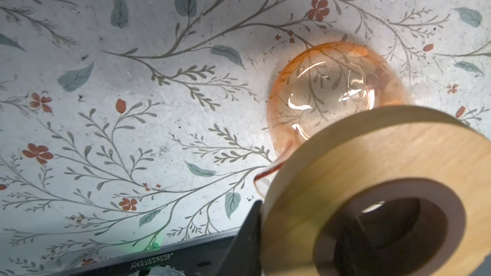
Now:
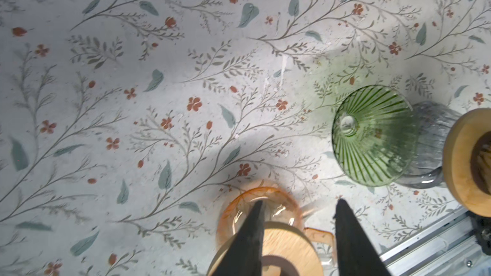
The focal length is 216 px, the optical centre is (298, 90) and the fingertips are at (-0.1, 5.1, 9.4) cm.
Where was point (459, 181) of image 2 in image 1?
out of view
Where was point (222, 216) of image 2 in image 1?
[276, 79]
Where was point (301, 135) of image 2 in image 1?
out of view
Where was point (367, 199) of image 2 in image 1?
out of view
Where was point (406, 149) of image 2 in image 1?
out of view
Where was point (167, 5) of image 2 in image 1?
out of view
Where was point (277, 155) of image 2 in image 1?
out of view
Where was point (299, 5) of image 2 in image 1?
out of view
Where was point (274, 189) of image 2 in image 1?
[361, 52]
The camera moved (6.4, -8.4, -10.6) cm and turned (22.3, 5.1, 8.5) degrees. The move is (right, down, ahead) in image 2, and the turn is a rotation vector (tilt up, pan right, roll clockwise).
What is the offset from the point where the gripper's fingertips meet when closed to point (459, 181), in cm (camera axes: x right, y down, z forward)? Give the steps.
Match in image 1: out of view, so can't triangulate
Estimated depth ~ 20.4 cm
Right of the camera ~ 15.2 cm
Down from the camera ~ 8.1 cm
From the fingertips = (right, down, depth) - fingertips = (15.2, 8.1, 20.4) - (-0.1, 5.1, 9.4) = (15.3, 3.0, 11.0) cm
Would the fingertips close on that exact spot? no
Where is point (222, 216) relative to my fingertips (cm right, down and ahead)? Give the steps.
Match in image 1: (276, 79)
Lens distortion: small, but non-square pixels can throw off triangulation
Estimated depth ~ 25.6 cm
Right of the camera ~ -9.1 cm
Down from the camera ~ 14.0 cm
From the fingertips = (right, down, depth) - fingertips = (-9.1, 14.0, 25.6) - (-0.1, 5.1, 9.4) = (-9.0, 8.9, 16.2) cm
Would the fingertips close on that exact spot? no
